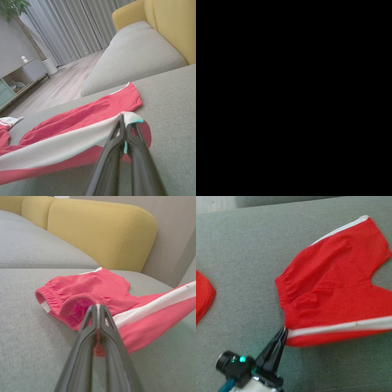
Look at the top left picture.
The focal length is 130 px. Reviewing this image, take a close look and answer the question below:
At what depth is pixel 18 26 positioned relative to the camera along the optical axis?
3.451 metres

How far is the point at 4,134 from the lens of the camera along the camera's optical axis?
521 mm

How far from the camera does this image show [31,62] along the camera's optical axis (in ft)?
9.797

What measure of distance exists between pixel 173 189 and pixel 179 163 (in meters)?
0.037

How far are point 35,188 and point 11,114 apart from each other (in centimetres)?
236.5

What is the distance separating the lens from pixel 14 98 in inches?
96.93

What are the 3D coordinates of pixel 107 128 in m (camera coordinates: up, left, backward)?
(-0.026, -0.008, -0.113)

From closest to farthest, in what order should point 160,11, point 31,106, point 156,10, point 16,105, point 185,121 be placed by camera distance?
1. point 185,121
2. point 160,11
3. point 156,10
4. point 31,106
5. point 16,105

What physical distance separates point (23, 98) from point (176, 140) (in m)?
3.095

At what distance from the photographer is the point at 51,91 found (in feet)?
7.976

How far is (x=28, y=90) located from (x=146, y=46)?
3060mm

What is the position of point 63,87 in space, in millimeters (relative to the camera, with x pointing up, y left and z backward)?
(156, 536, -2300)

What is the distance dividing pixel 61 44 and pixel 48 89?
1.917m

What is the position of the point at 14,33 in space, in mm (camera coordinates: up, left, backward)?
(1376, 1758, -3312)

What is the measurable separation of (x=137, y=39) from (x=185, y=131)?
1.047 meters

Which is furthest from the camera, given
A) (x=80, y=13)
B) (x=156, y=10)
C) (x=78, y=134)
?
(x=80, y=13)

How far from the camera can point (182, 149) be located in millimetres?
185

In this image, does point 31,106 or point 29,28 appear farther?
point 29,28

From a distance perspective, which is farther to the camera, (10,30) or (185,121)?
(10,30)

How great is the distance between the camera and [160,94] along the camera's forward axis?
318 mm

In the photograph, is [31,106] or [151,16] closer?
[151,16]

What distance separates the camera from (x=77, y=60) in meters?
3.917

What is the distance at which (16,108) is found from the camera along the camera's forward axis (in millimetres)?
2454
